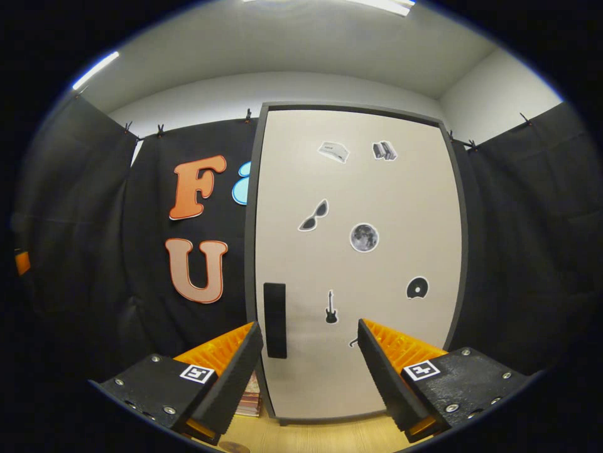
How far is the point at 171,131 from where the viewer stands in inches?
36.73

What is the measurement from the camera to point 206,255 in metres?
0.816

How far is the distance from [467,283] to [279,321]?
1.100 metres

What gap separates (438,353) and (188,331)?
3.599ft

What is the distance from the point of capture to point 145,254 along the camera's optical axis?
0.807m

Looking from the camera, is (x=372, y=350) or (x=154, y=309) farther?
(x=154, y=309)

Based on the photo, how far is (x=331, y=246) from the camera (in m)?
0.307

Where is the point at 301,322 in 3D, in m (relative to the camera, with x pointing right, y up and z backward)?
(-0.001, -0.176, -0.292)

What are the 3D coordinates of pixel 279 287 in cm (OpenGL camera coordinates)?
(-3.2, -10.1, -28.1)

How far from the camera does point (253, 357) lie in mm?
114

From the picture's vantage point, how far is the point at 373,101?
1492mm

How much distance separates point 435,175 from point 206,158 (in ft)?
3.236

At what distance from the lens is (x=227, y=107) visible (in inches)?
53.57

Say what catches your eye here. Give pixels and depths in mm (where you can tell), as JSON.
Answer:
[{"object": "cabinet door", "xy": [357, 251], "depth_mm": 304}, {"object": "guitar", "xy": [330, 310], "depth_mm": 293}, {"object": "disc", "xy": [417, 288], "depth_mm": 290}, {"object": "wooden worktop", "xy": [312, 435]}]

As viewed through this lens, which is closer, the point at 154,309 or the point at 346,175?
the point at 346,175

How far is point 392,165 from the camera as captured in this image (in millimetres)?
320

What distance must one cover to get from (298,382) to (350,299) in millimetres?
221

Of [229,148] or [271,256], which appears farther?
[229,148]
